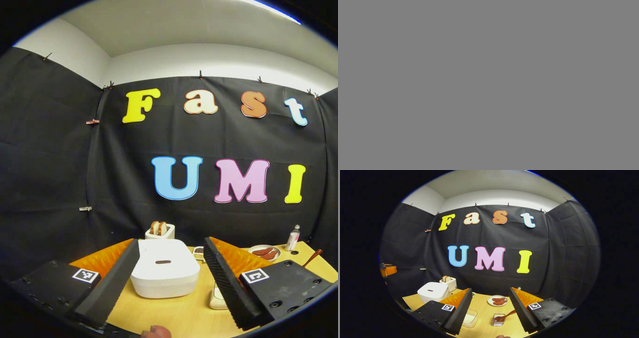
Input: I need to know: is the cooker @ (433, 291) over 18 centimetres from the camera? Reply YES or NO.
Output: YES
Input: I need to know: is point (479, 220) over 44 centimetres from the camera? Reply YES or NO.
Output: YES
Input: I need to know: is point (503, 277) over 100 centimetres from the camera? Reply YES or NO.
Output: NO
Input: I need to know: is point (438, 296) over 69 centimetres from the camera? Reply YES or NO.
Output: NO
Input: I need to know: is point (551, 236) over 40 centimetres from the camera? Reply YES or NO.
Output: YES
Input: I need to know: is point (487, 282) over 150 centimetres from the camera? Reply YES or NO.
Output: NO
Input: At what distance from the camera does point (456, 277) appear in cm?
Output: Estimated at 93.1 centimetres.
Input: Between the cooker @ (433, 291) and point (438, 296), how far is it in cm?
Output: Looks like 8.4 centimetres.
